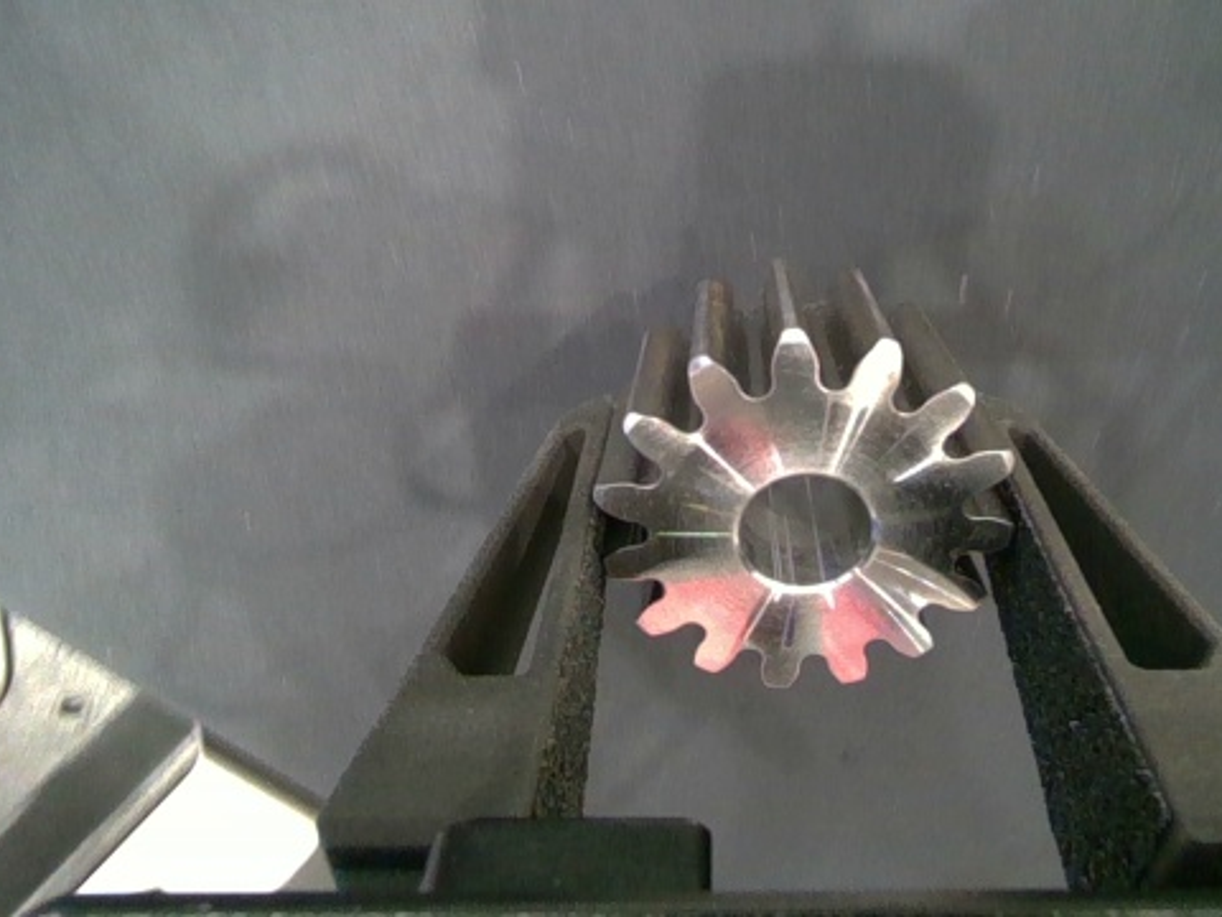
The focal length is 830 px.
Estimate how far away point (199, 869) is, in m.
0.29
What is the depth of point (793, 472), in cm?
9.5
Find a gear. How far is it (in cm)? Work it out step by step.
Location: (805, 505)
Opposite edges: (700, 665), (901, 355)
Apparent size = sqrt((901 - 700)**2 + (665 - 355)**2) = 369 px
Physical size ~ 4.6 cm
Distance = focal length * physical size / apparent size = 830 * 4.6 / 369 = 10.3 cm
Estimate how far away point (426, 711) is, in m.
0.07
